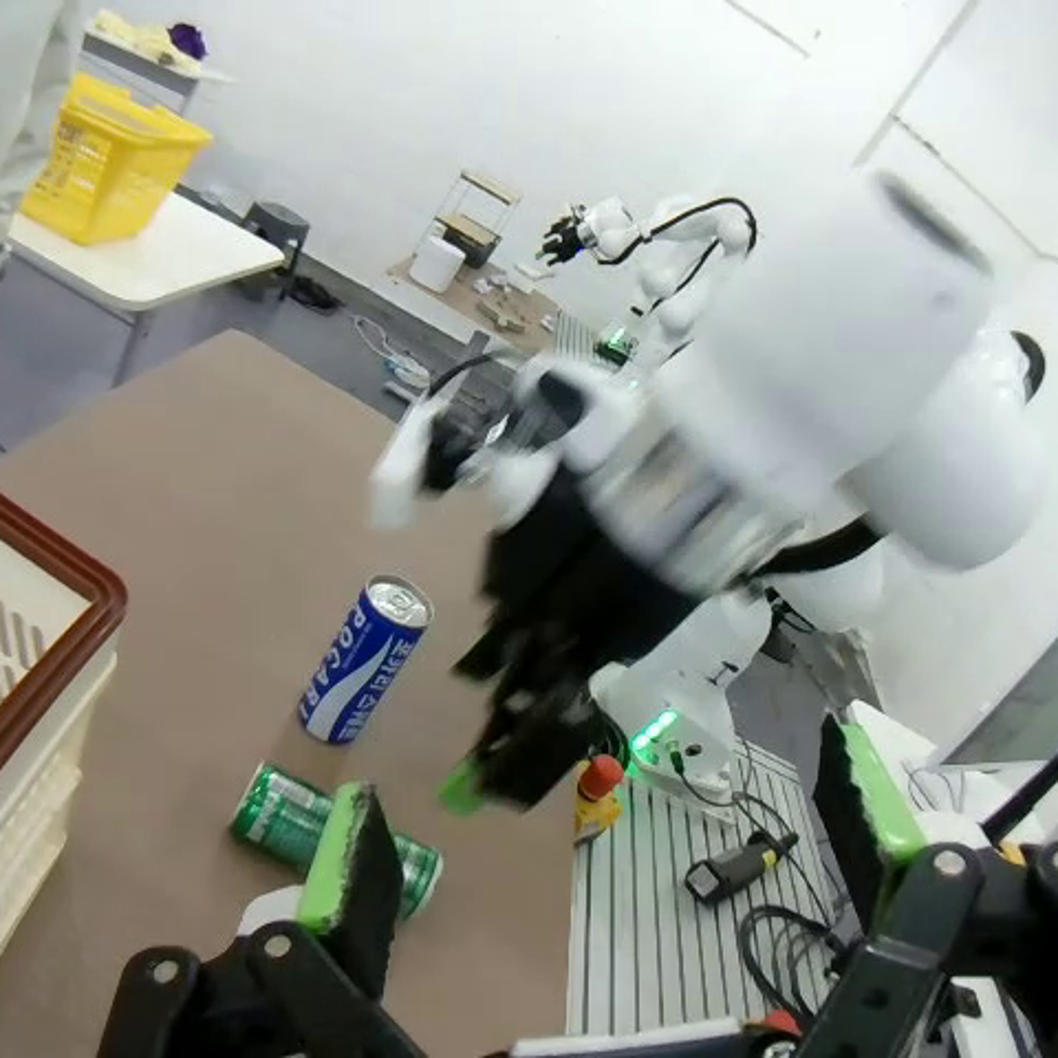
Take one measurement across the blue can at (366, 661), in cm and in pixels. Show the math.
Physical span ≈ 4.8 cm
Opposite edges: (334, 643), (393, 677)
Apparent span = √((393 - 334)² + (677 - 643)²) = 68 px
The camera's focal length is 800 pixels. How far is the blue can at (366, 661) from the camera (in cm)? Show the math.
Distance = focal length · physical span / apparent span = 800 · 4.8 / 68 = 56.5 cm
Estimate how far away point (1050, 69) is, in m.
2.702
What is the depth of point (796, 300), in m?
0.262
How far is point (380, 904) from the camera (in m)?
0.118
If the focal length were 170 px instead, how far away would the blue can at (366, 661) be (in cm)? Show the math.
Distance = focal length · physical span / apparent span = 170 · 4.8 / 68 = 12.0 cm
